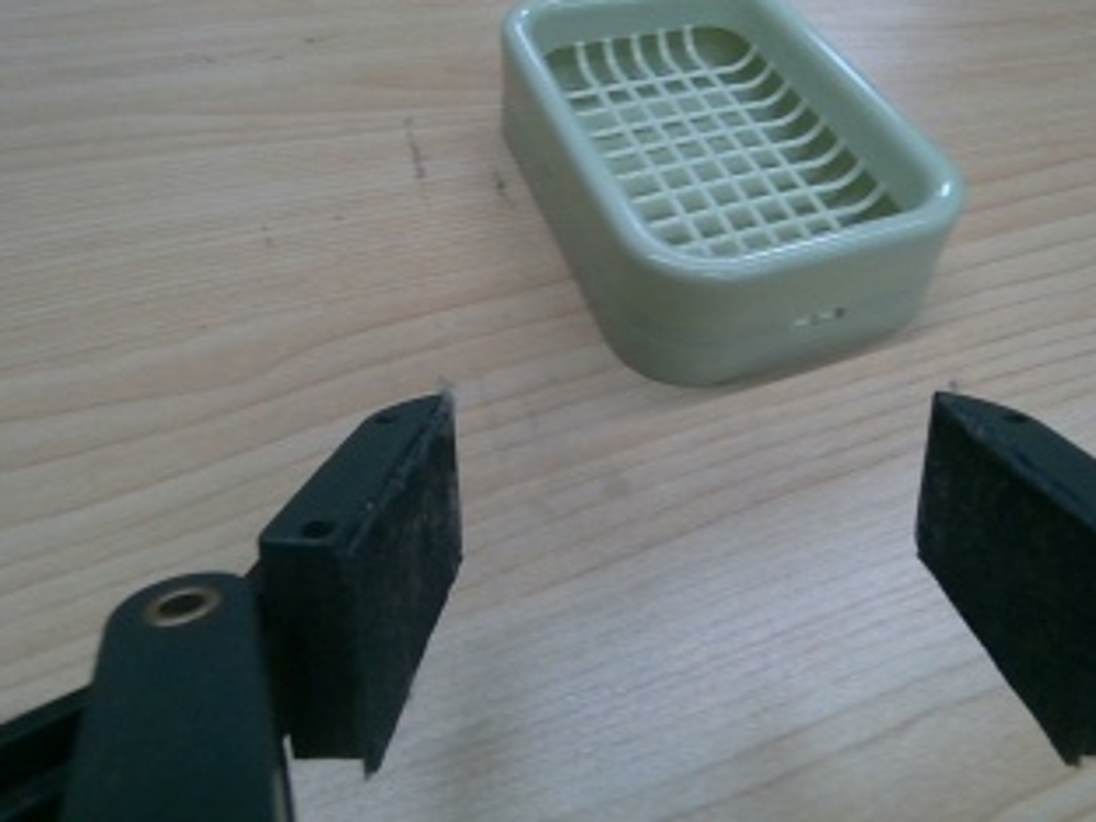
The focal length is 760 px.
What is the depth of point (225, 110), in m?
0.229
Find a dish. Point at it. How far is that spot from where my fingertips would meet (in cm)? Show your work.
Where the fingertips would meet: pixel (677, 453), depth ≈ 11.4 cm
Dish: pixel (723, 169), depth ≈ 19.7 cm
Ahead = object depth - fingertip depth = 19.7 - 11.4 = 8.3 cm
Right of the fingertips ≈ 1.9 cm
Down from the fingertips ≈ -6.8 cm
Straight-line distance = √(ahead² + right² + down²) = √(8.3² + 1.9² + (-6.8)²) = 10.9 cm
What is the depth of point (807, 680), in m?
0.138
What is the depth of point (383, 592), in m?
0.075
